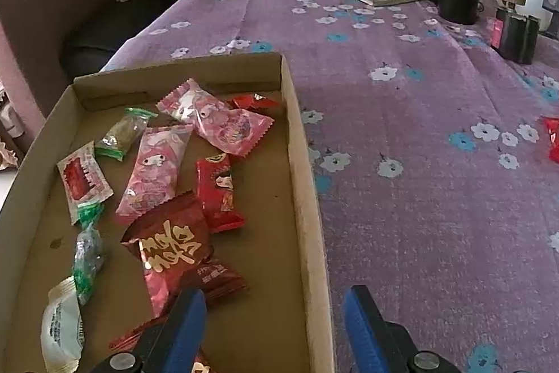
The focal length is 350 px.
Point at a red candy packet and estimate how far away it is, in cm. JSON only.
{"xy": [213, 170], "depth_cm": 21.5}
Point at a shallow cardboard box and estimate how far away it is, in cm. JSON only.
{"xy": [267, 339], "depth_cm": 16.8}
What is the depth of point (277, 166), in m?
0.238
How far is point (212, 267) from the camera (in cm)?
17.0
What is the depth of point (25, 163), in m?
0.213
